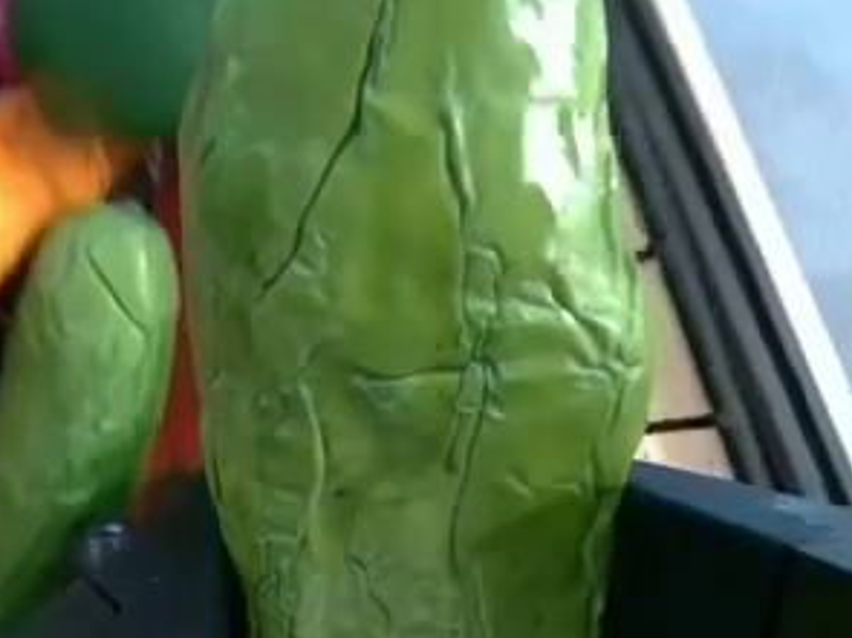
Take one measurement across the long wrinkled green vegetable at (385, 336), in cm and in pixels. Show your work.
True size ~ 3.8 cm
Endpoints: (196, 344), (646, 326)
Size in pixels = sqrt((646 - 196)**2 + (344 - 326)**2) = 450 px
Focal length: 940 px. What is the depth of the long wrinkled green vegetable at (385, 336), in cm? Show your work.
Distance = focal length * true size / size in pixels = 940 * 3.8 / 450 = 7.9 cm
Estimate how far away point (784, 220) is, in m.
1.320
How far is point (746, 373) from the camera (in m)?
0.282
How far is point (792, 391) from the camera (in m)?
0.283
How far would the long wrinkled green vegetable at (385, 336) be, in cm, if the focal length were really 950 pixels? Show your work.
Distance = focal length * true size / size in pixels = 950 * 3.8 / 450 = 8.0 cm
